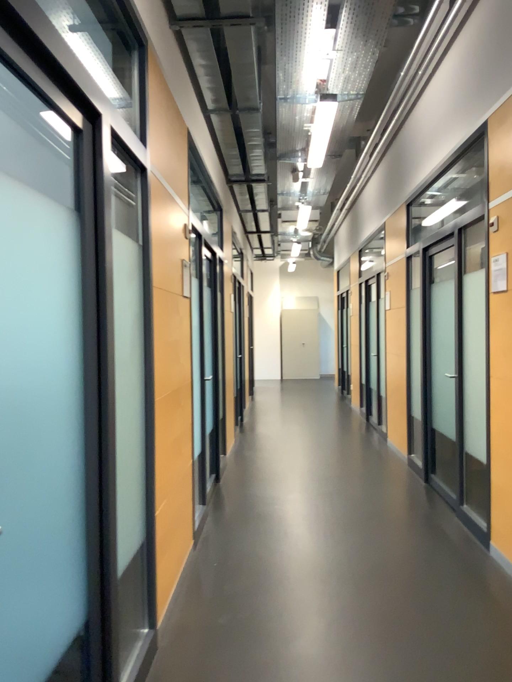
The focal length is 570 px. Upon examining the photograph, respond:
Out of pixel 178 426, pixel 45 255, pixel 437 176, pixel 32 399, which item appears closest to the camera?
pixel 32 399

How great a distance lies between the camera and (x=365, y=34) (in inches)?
144

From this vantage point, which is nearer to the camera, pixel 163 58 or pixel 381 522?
pixel 163 58

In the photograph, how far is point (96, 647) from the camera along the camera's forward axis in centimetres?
179

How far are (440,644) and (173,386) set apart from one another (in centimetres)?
174

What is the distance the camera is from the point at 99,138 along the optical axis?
1781mm

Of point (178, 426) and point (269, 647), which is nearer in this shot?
point (269, 647)

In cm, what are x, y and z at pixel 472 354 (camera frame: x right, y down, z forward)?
(145, 10, 381)

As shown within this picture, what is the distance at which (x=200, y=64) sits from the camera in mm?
3770

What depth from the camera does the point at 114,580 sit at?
1831 millimetres

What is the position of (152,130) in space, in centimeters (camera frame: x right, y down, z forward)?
(-50, -99, 270)

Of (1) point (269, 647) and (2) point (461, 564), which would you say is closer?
(1) point (269, 647)

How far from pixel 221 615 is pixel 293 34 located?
3473 mm

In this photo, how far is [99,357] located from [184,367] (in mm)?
1531

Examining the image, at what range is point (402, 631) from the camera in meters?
2.56

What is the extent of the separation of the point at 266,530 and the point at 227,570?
661 mm

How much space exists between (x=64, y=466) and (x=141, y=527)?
2.93 ft

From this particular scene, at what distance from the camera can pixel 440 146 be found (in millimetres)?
4223

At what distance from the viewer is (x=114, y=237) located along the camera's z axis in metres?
2.28

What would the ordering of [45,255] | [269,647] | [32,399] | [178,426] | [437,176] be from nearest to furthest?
[32,399] < [45,255] < [269,647] < [178,426] < [437,176]

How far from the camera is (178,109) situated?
3.38m

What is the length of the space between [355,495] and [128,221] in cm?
307

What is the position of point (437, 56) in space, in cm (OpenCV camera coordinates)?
(133, -208, 417)
